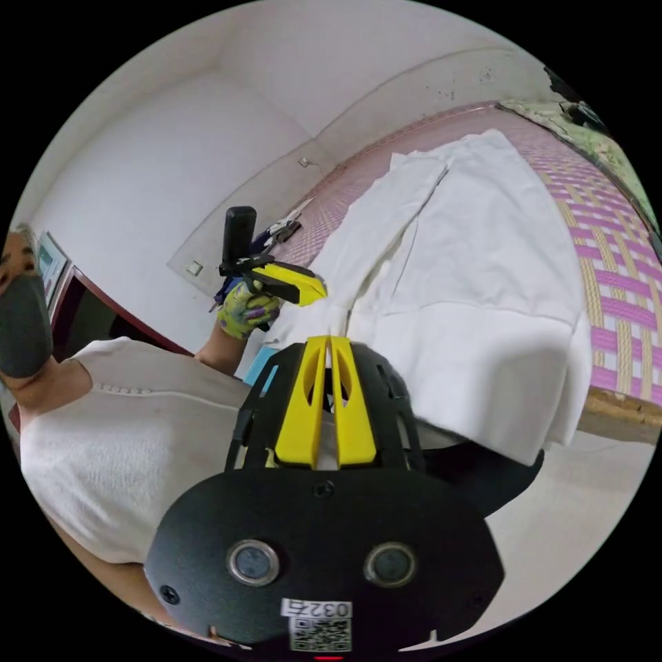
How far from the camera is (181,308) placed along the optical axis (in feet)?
4.271

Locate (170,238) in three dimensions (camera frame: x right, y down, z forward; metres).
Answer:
(-1.257, -0.791, 1.115)

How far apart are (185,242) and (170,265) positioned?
22.1 centimetres

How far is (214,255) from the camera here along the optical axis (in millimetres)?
1357

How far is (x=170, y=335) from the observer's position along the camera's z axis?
128.9 cm

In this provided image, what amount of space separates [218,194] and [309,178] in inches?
38.03

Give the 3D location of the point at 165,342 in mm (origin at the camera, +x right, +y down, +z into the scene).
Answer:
(-1312, 21, 1240)

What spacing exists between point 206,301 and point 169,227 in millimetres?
702

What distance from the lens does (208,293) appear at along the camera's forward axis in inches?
55.30

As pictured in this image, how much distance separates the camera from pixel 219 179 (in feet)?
3.888

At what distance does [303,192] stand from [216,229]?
0.952 m

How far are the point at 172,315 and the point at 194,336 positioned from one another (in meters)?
0.263

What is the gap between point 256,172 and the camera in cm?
134.2

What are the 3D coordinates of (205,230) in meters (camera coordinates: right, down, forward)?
(-1.012, -0.884, 1.262)

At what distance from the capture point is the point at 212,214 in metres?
1.250

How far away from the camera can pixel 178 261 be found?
1.201 m

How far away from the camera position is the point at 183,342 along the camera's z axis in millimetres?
1361
